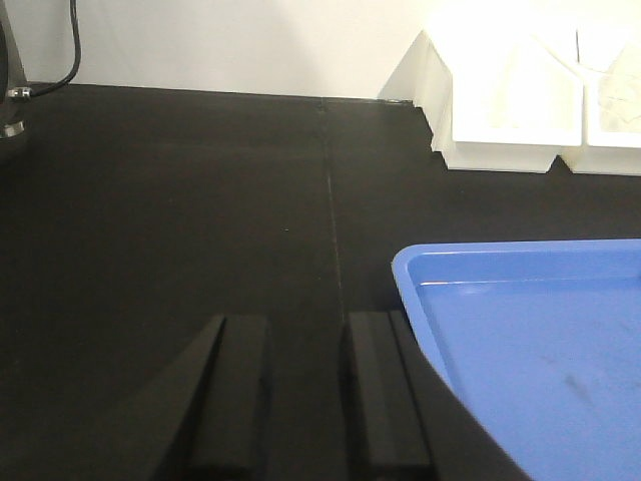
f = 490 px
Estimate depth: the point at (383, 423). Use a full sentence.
Relative to the camera, the point at (383, 423) sits at a depth of 7.8 cm.

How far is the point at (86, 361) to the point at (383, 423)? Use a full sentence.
The segment joining the point at (86, 361) and the point at (383, 423) has a length of 35.6 cm.

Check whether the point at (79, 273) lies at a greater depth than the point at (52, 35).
No

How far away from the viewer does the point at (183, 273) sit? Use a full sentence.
In camera coordinates, the point at (183, 273) has a depth of 45.7 cm.

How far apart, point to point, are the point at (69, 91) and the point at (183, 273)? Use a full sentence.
The straight-line distance between the point at (69, 91) and the point at (183, 273) is 43.4 cm.

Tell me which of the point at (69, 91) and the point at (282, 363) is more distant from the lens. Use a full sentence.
In terms of distance to the camera, between the point at (69, 91) and the point at (282, 363) the larger belongs to the point at (69, 91).

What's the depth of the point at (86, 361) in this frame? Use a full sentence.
The depth of the point at (86, 361) is 37.8 cm.

